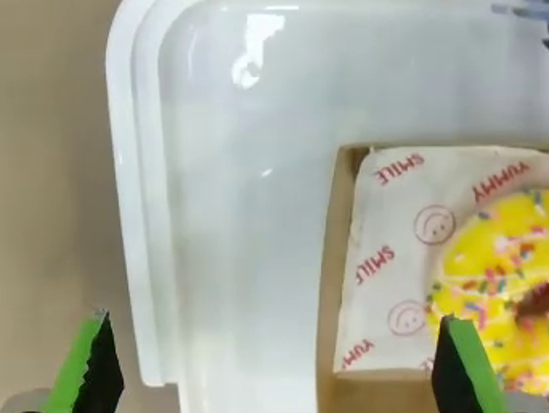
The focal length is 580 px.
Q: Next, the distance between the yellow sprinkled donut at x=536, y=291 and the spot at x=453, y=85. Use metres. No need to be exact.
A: 0.09
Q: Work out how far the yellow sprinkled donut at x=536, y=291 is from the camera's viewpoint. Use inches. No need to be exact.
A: 8
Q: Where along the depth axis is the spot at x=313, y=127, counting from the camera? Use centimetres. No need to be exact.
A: 22
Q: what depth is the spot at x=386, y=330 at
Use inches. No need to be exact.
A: 10
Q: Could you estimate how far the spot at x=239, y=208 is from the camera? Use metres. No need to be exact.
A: 0.24
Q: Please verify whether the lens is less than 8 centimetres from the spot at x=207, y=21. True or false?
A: false
